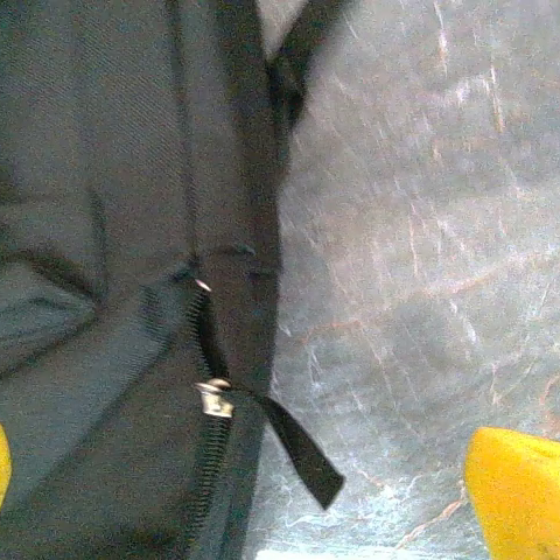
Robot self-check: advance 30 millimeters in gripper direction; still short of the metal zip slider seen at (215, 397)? yes
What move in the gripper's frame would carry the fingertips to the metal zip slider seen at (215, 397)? left 7 millimeters; down 27 millimeters; forward 47 millimeters
